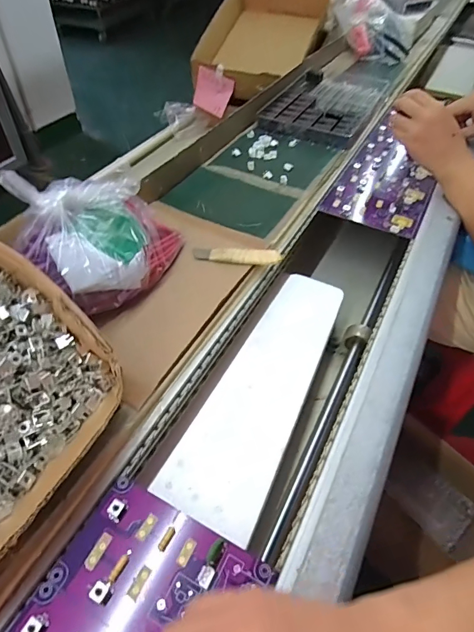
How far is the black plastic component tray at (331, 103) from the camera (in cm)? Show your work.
Endpoints: (258, 124), (389, 82)
Physical size ≈ 28.3 cm
Size in pixels = sqrt((389 - 258)^2 + (124 - 82)^2) = 138 px
Focal length ≈ 410 px
Distance = focal length * physical size / size in pixels = 410 * 28.3 / 138 = 84.1 cm
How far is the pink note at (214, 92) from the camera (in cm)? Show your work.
Endpoints: (218, 68), (201, 109)
Physical size ≈ 10.4 cm
Size in pixels = sqrt((218 - 201)^2 + (109 - 68)^2) = 44 px
Distance = focal length * physical size / size in pixels = 410 * 10.4 / 44 = 96.9 cm
